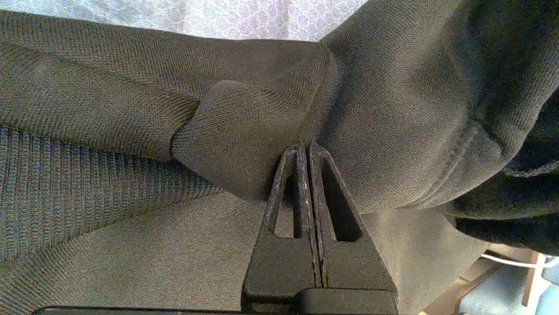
Prompt: Looking at this photo, what's the depth of pixel (313, 85) (cm)? No need to be exact.
Response: 13 centimetres.

Prompt: Of pixel (341, 144) and pixel (344, 268), which lies nearer to the camera?
Response: Pixel (344, 268).

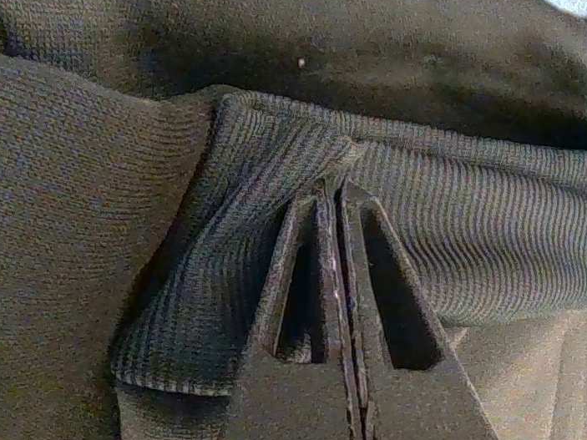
Prompt: Looking at this photo, what's the depth of pixel (540, 375) (cm)? No need to be exact.
Response: 19 centimetres.

Prompt: Of the hoodie at (501, 243) and pixel (259, 427), which lies nearer to the camera?
Response: Pixel (259, 427).

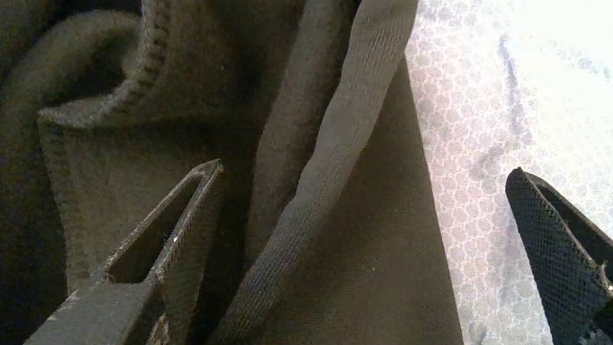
Prompt: Looking at this photo, what's the depth of the blue-grey sheet at (544, 92) (cm)? No need to be exact.
Response: 17 centimetres.

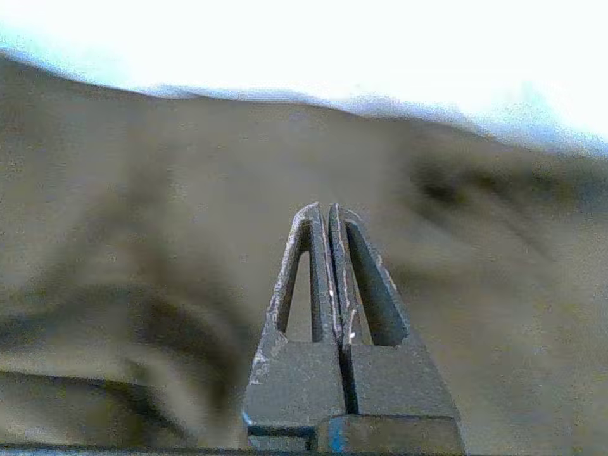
Prompt: Looking at this photo, what's the depth of pixel (200, 51) (cm)? No need to be exact.
Response: 25 centimetres.

